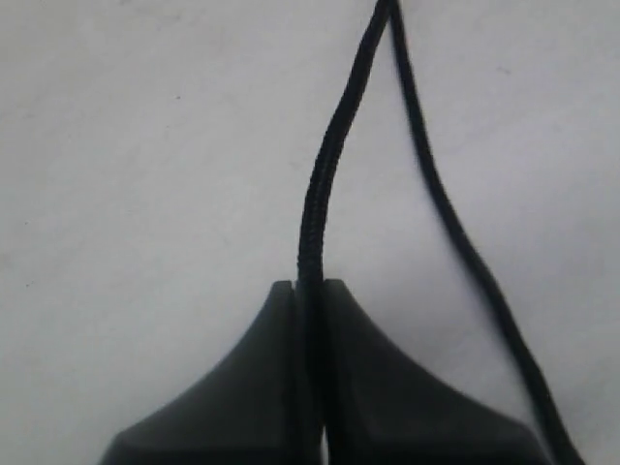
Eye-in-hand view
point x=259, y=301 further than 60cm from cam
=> No
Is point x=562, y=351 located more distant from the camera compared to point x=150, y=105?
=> No
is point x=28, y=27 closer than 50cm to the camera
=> Yes
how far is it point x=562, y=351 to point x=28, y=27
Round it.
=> About 32cm
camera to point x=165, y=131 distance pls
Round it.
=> About 25cm
